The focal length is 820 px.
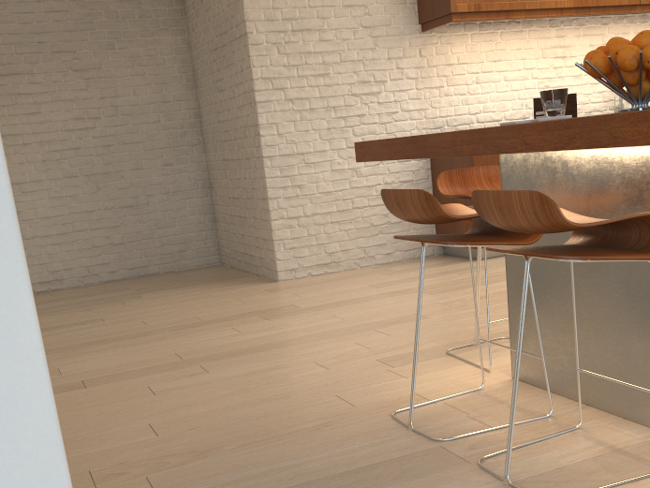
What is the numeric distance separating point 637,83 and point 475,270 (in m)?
3.19

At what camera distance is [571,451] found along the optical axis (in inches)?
89.0

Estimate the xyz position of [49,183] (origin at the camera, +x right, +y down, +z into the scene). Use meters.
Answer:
(-2.23, -0.48, 6.80)

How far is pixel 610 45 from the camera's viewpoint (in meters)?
2.50

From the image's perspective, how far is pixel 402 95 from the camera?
623 cm

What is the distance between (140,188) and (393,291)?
9.58 feet

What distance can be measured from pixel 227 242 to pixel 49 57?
6.52 feet

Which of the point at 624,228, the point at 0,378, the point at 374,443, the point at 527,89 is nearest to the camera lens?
the point at 0,378

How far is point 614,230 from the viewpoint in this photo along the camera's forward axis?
217 cm

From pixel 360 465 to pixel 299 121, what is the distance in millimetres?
3922

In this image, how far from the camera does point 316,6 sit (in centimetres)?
594

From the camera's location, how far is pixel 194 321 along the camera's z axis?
15.8 feet

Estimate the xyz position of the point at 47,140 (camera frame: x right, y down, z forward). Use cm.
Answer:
(-222, -81, 678)

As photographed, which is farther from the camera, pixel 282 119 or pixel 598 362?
pixel 282 119

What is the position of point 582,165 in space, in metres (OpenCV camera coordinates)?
(0.79, -0.24, 2.53)

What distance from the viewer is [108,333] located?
4743mm

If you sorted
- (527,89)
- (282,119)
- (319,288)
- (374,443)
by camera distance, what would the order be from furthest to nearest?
1. (527,89)
2. (282,119)
3. (319,288)
4. (374,443)

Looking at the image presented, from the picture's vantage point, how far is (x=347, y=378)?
3257 mm

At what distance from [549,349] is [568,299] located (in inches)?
8.8

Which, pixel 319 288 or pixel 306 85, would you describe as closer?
pixel 319 288

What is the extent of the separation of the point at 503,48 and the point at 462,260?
68.6 inches

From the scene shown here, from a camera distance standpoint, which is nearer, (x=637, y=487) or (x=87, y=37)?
(x=637, y=487)

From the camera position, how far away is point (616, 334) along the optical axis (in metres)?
2.46
